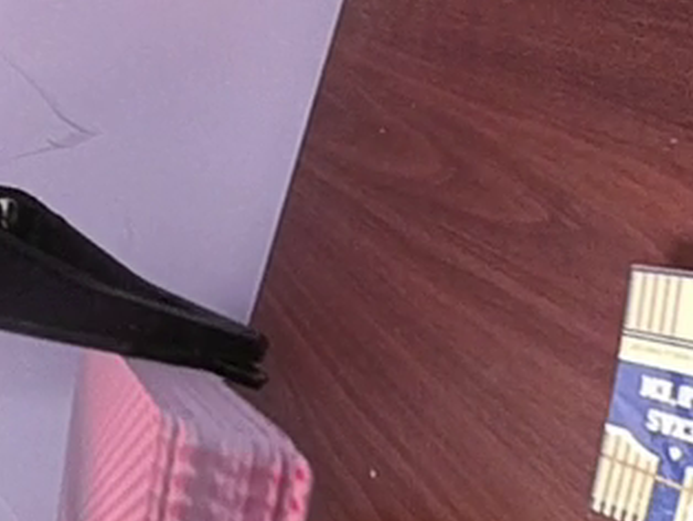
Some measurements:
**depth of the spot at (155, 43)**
51.8 cm

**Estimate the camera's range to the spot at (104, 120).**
52.7 cm

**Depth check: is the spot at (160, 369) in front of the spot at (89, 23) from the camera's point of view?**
yes

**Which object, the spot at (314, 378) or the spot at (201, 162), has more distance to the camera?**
the spot at (201, 162)

